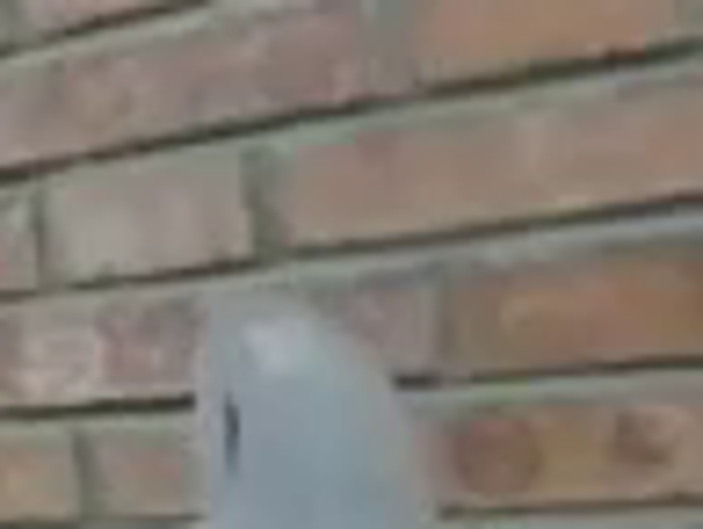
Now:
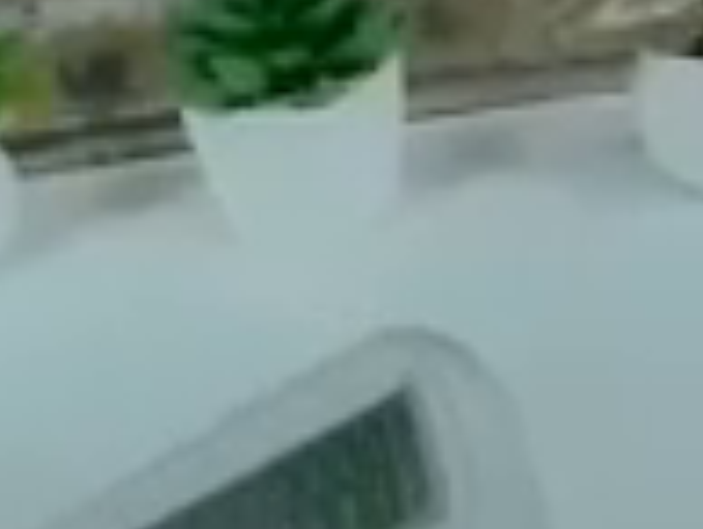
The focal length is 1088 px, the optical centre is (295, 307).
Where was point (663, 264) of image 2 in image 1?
out of view
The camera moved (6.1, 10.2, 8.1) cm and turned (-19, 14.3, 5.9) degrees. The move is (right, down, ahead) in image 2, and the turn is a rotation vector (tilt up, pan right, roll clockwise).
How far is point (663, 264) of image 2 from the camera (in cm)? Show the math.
Match in image 1: out of view, so can't triangulate
Estimated depth ≈ 27.7 cm
